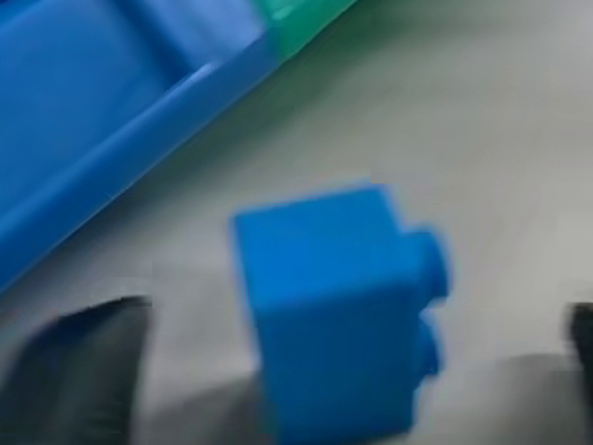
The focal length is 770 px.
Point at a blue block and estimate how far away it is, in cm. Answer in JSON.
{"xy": [340, 282], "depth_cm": 8.8}
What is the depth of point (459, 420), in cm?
10.9
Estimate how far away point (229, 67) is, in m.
0.119
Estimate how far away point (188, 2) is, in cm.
11.5
